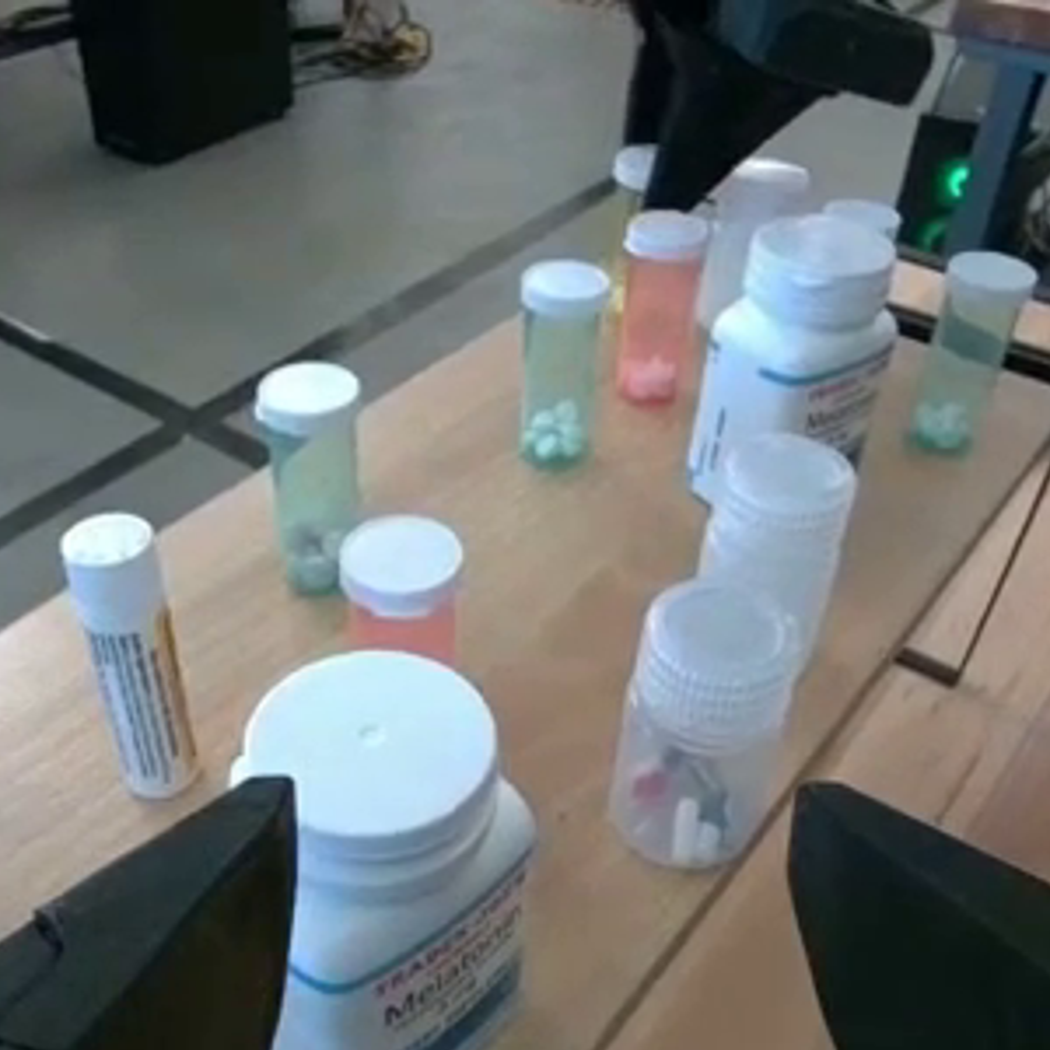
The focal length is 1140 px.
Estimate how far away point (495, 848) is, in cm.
18.6
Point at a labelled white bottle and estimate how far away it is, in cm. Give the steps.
Location: (810, 330)
Edge pixels: (712, 340), (875, 394)
Apparent size = √((875 - 712)² + (394 - 340)²) = 172 px
True size ≈ 5.1 cm
Distance = focal length × true size / apparent size = 1140 × 5.1 / 172 = 33.8 cm
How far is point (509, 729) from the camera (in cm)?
29.0
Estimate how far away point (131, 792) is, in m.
0.272
